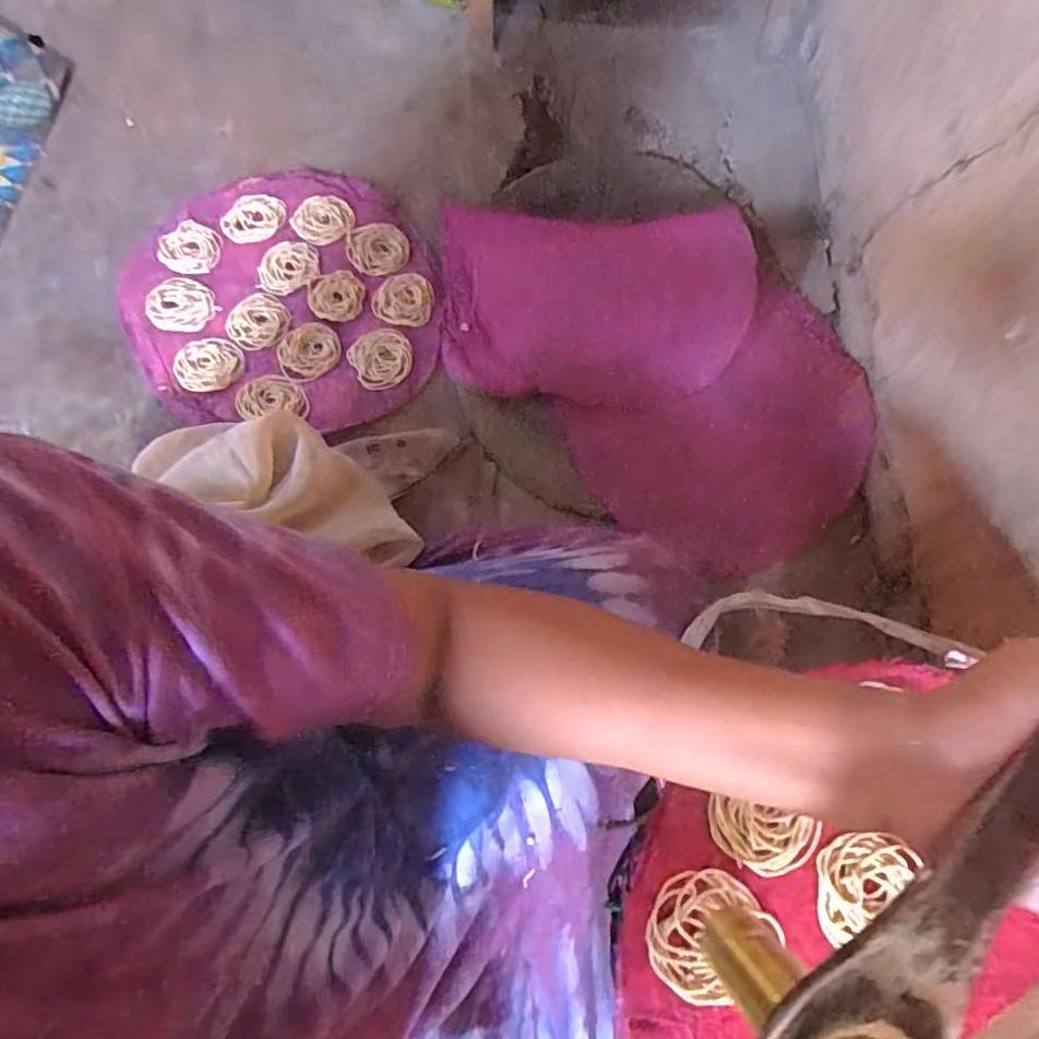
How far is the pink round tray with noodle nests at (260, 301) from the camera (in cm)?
74.1
